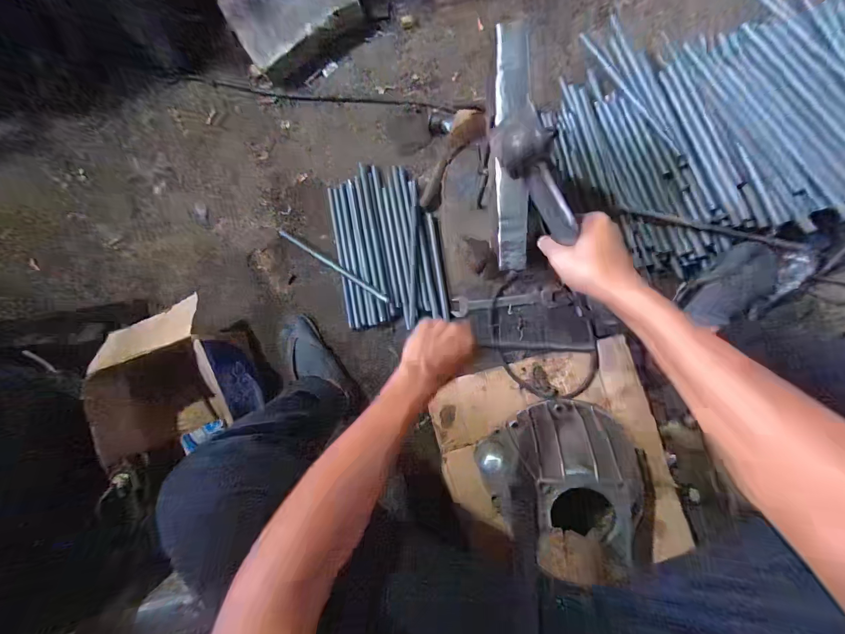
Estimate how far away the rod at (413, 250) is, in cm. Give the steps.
Opposite edges: (414, 188), (412, 328)
True size parallel to the image plane ≈ 31.5 cm
Size in pixels = √((414 - 412)² + (328 - 188)²) = 140 px
Focal length ≈ 350 px
Distance from the camera = focal length · true size / size in pixels = 350 · 31.5 / 140 = 78.8 cm
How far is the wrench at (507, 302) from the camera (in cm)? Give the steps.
Opposite edges: (452, 304), (561, 291)
True size parallel to the image plane ≈ 24.1 cm
Size in pixels = √((561 - 452)² + (304 - 291)²) = 110 px
Distance from the camera = focal length · true size / size in pixels = 350 · 24.1 / 110 = 76.7 cm
